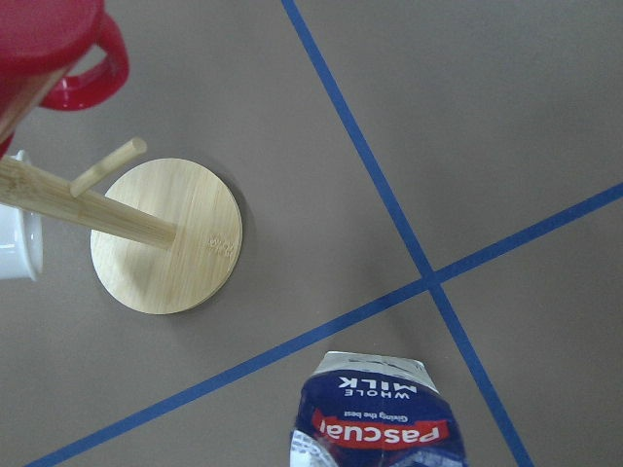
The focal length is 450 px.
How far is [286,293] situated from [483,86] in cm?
22.0

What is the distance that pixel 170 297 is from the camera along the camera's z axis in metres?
0.344

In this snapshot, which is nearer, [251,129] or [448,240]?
[448,240]

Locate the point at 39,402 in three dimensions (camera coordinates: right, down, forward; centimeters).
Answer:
(-21.6, 13.2, 35.7)

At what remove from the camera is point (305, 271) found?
34.6 cm

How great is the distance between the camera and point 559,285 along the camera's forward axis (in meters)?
0.324

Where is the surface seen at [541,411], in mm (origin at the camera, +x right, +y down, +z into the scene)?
(160, 122, 315)

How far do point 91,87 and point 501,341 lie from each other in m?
0.298

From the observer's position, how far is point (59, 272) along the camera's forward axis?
369mm

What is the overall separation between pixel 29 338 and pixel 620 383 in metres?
0.445

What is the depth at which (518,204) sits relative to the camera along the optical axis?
334mm

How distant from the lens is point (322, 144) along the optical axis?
1.172ft

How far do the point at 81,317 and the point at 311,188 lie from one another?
21.1 cm

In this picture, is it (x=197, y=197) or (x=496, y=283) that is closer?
(x=496, y=283)

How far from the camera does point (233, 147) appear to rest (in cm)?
36.6

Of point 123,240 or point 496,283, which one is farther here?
point 123,240

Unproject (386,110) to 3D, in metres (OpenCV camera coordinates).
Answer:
(0.059, -0.099, 0.355)

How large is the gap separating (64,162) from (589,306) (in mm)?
425

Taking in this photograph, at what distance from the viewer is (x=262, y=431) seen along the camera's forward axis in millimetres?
335

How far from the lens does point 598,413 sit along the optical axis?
1.019 ft

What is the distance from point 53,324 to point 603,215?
429mm
